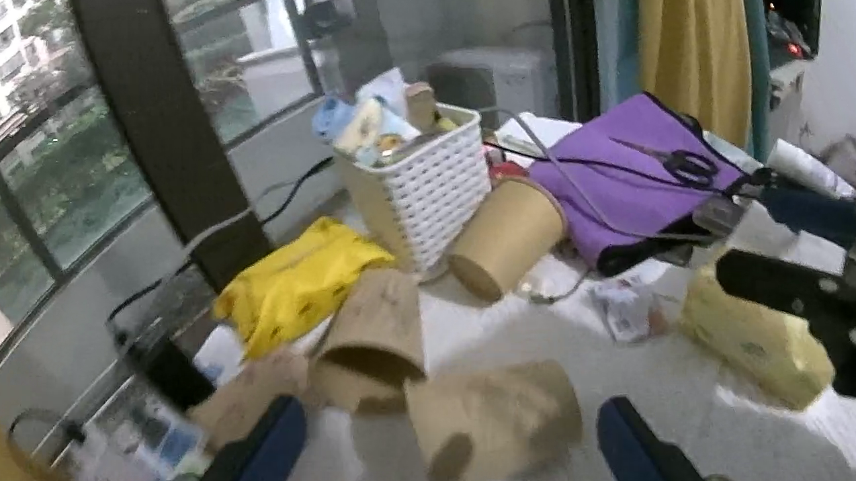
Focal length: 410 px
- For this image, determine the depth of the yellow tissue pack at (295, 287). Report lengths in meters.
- 0.266 meters
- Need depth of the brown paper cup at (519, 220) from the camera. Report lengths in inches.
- 11.3 inches
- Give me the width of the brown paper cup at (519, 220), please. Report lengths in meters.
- 0.058 meters
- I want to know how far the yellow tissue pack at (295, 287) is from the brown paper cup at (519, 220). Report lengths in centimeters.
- 16.3 centimeters
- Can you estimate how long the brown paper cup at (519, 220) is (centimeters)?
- 9.3 centimeters
